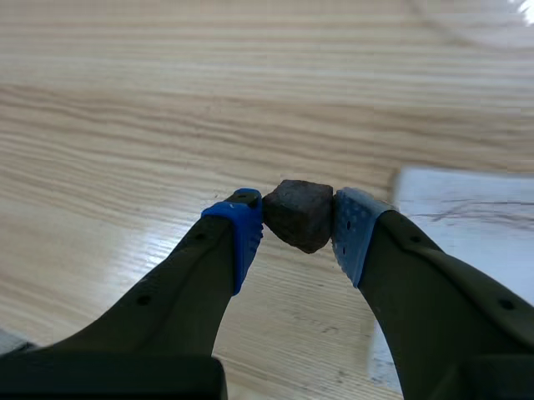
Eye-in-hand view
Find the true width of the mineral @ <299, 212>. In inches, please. Around 1.1 in, I'd say.
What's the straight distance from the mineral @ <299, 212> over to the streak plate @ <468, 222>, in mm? Approximately 63 mm.
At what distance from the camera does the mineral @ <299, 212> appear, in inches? 5.0 in or so.
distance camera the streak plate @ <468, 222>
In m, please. 0.121 m, roughly.
